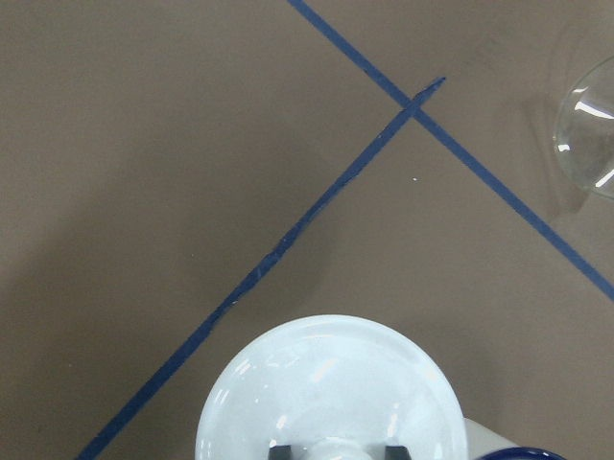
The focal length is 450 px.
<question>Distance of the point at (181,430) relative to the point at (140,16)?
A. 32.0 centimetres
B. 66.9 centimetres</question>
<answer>A</answer>
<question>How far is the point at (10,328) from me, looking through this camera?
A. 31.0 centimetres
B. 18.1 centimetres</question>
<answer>A</answer>
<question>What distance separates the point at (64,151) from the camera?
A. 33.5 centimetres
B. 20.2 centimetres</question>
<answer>A</answer>
